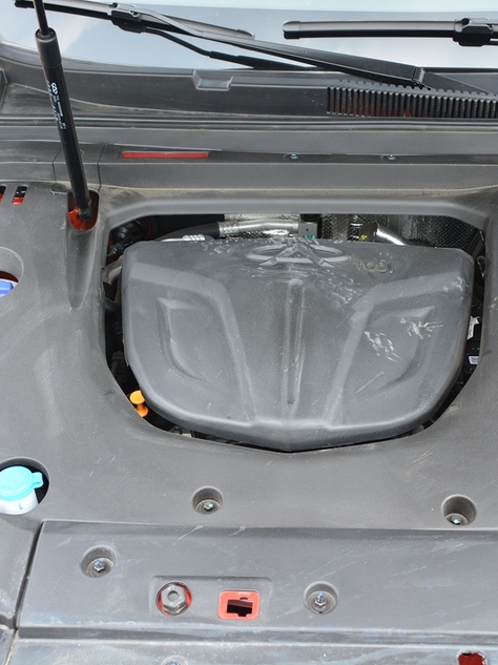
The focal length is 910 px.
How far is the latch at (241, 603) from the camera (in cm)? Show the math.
Edge pixels: (218, 605), (259, 605)
True span ≈ 3.9 cm
Span in the image = 259 - 218 = 41 px
Distance = focal length · true span / span in the image = 910 · 3.9 / 41 = 86.6 cm
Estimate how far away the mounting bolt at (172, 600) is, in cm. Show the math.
Edge pixels: (157, 599), (191, 599)
True span ≈ 3.3 cm
Span in the image = 191 - 157 = 34 px
Distance = focal length · true span / span in the image = 910 · 3.3 / 34 = 88.3 cm
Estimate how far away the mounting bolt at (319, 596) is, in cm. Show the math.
Edge pixels: (304, 598), (337, 598)
True span ≈ 3.1 cm
Span in the image = 337 - 304 = 33 px
Distance = focal length · true span / span in the image = 910 · 3.1 / 33 = 85.5 cm
